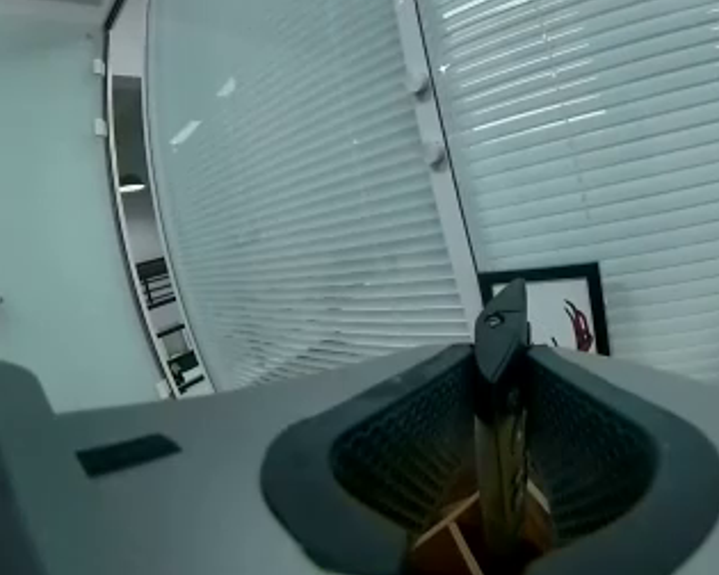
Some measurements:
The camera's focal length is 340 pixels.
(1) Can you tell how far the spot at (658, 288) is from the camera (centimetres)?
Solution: 30.5 cm
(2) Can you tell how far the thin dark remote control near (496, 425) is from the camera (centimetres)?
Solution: 10.4 cm
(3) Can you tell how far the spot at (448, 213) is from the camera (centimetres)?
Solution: 42.9 cm
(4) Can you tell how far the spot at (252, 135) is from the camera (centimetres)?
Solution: 73.7 cm
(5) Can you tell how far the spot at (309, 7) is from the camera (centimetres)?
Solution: 52.9 cm
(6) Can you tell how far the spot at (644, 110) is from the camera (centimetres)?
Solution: 24.4 cm
